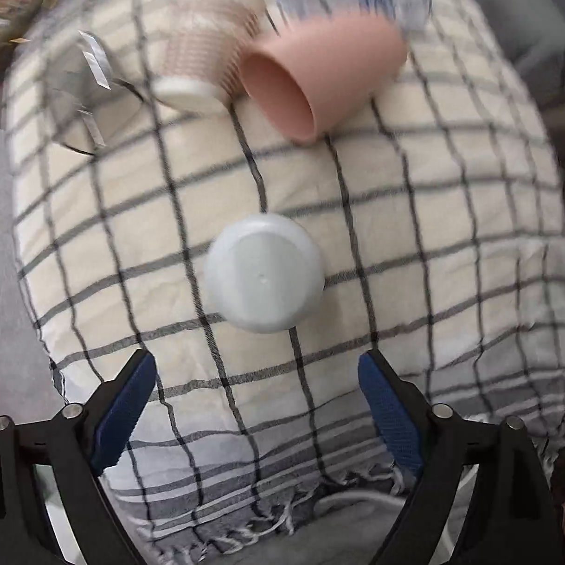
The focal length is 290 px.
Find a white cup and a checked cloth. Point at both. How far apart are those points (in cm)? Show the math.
White cup: pixel (265, 273), depth ≈ 13.5 cm
Checked cloth: pixel (423, 222), depth ≈ 18.8 cm
Gap across the image ≈ 12.9 cm
Depth gap = 18.8 - 13.5 = 5.3 cm
Straight-line distance = sqrt(gap across the image^2 + depth gap^2) = sqrt(12.9^2 + 5.3^2) = 13.9 cm
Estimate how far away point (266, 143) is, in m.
0.188
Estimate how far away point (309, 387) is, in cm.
20.9
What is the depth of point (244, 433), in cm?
21.7
